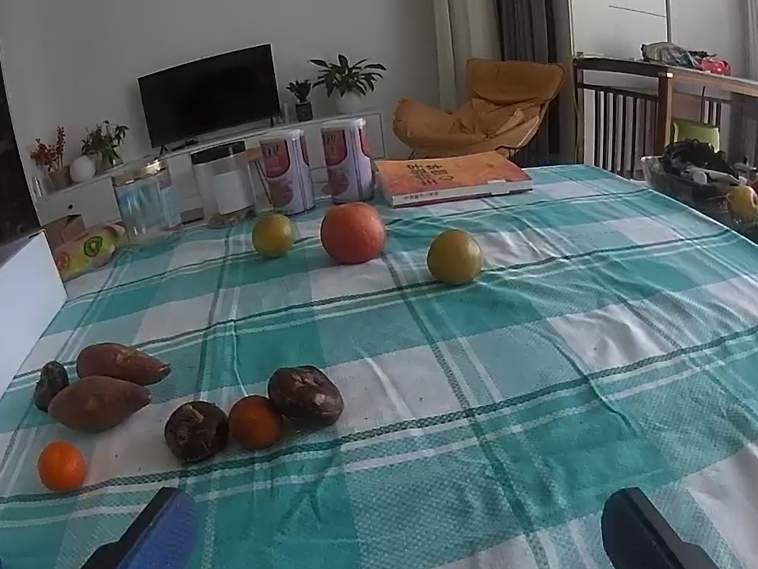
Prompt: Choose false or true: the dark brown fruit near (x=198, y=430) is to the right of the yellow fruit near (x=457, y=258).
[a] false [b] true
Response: a

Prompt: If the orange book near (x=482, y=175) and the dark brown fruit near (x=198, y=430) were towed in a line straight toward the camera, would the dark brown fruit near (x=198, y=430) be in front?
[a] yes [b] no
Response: a

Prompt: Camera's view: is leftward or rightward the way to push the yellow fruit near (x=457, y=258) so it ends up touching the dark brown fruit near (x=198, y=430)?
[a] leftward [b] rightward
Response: a

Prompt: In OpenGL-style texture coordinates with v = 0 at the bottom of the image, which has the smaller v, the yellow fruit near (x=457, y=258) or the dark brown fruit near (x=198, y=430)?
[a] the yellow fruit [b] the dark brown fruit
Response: b

